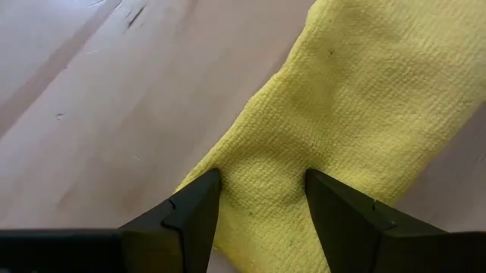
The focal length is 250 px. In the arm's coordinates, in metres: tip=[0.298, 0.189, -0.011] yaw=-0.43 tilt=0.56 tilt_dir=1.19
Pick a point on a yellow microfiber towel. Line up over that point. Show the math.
Yellow microfiber towel: pixel (373, 93)
Going straight down, the gripper lands at: (267, 181)
Offset right in the image ≈ 0.048 m
Offset up in the image ≈ 0.039 m
Image right, in the arm's axes = (cos(yaw), sin(yaw)) = (cos(-0.43), sin(-0.43)) = (0.909, -0.417)
Image up, in the arm's axes = (-sin(yaw), cos(yaw)) = (0.417, 0.909)
Move = offset right · image right + offset up · image up = 0.048 · (0.909, -0.417) + 0.039 · (0.417, 0.909) = (0.060, 0.015) m
Goal = tip + move = (0.298, 0.189) + (0.060, 0.015) = (0.358, 0.204) m
Length of the move = √(0.060² + 0.015²) = 0.062 m
Already lined up (within 0.02 m)? 0.062 ≥ 0.02, so no
